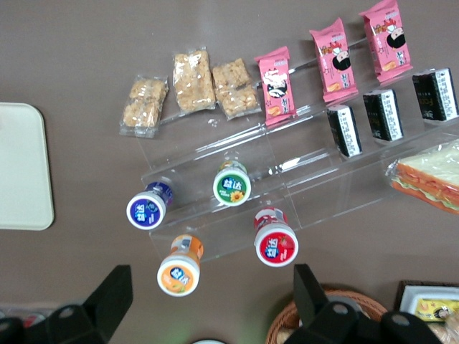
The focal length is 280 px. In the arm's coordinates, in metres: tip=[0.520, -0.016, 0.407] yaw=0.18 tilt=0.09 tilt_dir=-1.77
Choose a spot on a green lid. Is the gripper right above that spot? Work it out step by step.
Green lid: at (232, 183)
Spot straight below the gripper: (232, 173)
Offset right in the picture ≈ -0.001 m
Offset up in the picture ≈ -0.016 m
Picture right, in the arm's axes = (cos(yaw), sin(yaw)) = (cos(0.18), sin(0.18)) = (0.984, 0.179)
Picture up, in the arm's axes = (-sin(yaw), cos(yaw)) = (-0.179, 0.984)
Move = offset right · picture right + offset up · picture up = -0.001 · (0.984, 0.179) + (-0.016) · (-0.179, 0.984) = (0.002, -0.016) m
Goal = tip + move = (0.520, -0.016) + (0.002, -0.016) = (0.522, -0.032) m
Length of the move = √(0.002² + (-0.016)²) = 0.016 m
Lined up (within 0.02 m)? 0.016 < 0.02, so yes
